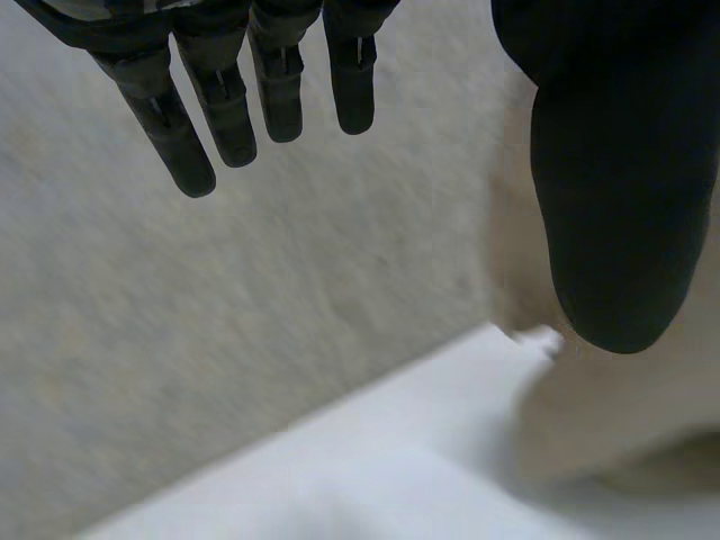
**Question:** How far away from the viewer does point <425, 182> sit? In cm, please. Tell me briefly.
**Answer:** Approximately 64.3cm.

**Question:** How far away from the viewer does point <47, 196> sit? In cm, please. Tell me briefly.
**Answer:** Approximately 46.8cm.

**Question:** How far away from the viewer does point <386, 451> sit? In cm, please. Tell me briefly.
**Answer:** Approximately 39.1cm.

**Question:** How far away from the viewer does point <268, 156> sit? In cm, please. Tell me briefly.
**Answer:** Approximately 55.9cm.

**Question:** How far away from the viewer does point <253, 335> sit? In cm, please. Tell me briefly.
**Answer:** Approximately 54.2cm.

